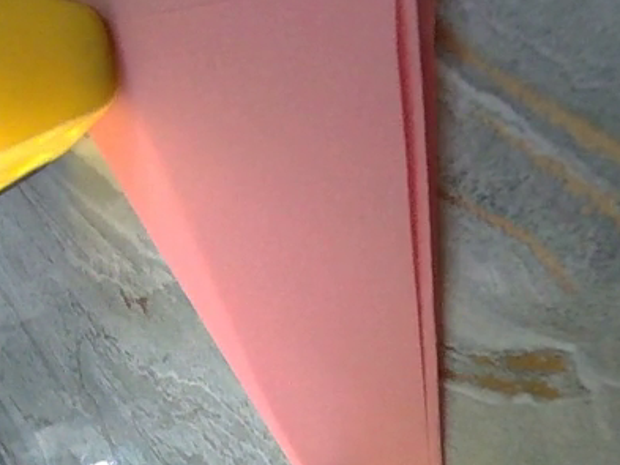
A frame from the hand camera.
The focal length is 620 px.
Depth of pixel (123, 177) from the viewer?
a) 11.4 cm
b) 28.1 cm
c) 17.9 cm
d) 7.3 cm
a
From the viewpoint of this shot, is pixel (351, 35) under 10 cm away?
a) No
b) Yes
b
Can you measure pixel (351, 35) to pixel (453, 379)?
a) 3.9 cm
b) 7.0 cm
a
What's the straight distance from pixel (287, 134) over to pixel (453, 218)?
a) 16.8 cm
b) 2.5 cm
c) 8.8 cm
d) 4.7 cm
b
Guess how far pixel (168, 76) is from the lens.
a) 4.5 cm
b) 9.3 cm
b
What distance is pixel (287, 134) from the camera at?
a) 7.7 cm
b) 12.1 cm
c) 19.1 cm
a
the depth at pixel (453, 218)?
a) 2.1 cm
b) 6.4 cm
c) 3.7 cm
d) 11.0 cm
b
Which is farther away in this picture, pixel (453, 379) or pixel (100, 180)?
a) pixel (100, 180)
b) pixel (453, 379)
a
